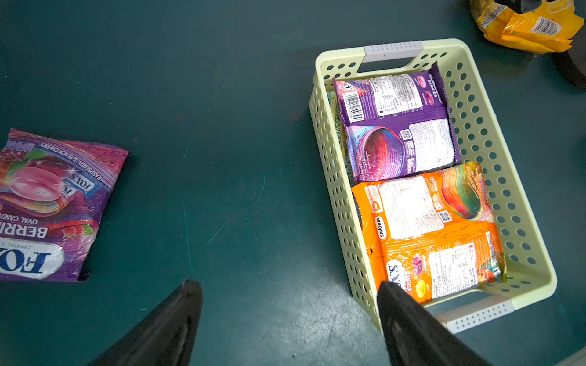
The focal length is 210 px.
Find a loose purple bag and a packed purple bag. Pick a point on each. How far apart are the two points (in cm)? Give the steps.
Loose purple bag: pixel (46, 206), depth ≈ 21.9 cm
Packed purple bag: pixel (397, 126), depth ≈ 24.6 cm
Offset across the image ≈ 39.9 cm
Depth offset = 24.6 - 21.9 = 2.7 cm
Total distance = sqrt(offset across the image^2 + depth offset^2) = sqrt(39.9^2 + 2.7^2) = 40.0 cm
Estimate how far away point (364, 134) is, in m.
0.238
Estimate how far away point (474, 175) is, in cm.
25.4
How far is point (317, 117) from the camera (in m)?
0.269
